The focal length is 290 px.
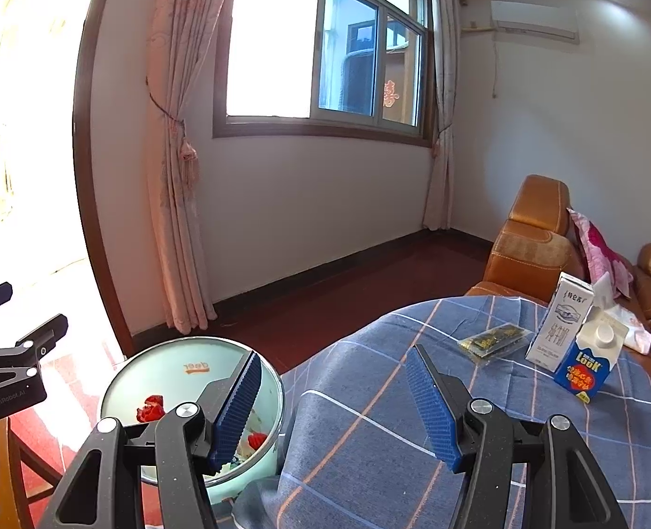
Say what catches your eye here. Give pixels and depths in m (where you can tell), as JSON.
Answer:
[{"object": "wooden chair", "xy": [19, 465]}, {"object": "blue carton", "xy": [589, 361]}, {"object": "white carton", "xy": [565, 328], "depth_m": 0.279}, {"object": "bowl", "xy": [179, 371], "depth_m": 0.358}, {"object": "orange leather sofa", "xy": [532, 234], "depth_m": 1.000}, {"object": "tissue pack", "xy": [626, 319]}]

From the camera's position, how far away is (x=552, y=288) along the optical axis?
0.886 meters

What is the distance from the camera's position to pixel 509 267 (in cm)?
99.5

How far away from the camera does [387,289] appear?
5.818 ft

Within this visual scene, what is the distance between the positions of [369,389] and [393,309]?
1.340m

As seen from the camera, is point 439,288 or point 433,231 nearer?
point 439,288

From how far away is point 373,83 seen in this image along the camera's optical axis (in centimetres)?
165.2

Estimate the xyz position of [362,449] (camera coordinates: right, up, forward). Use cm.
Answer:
(3.2, -16.2, 21.7)

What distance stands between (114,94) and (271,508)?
3.821 ft

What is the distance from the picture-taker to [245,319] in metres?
1.412

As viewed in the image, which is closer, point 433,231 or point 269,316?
point 269,316

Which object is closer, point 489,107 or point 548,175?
point 548,175

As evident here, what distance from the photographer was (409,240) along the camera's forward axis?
7.984 ft

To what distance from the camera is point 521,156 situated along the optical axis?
6.423 feet

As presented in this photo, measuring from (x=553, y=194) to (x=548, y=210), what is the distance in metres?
0.158

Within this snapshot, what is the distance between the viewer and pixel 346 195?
1.728m

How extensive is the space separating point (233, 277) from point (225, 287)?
62mm

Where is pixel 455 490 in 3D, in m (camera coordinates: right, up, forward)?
(0.112, -0.194, 0.176)
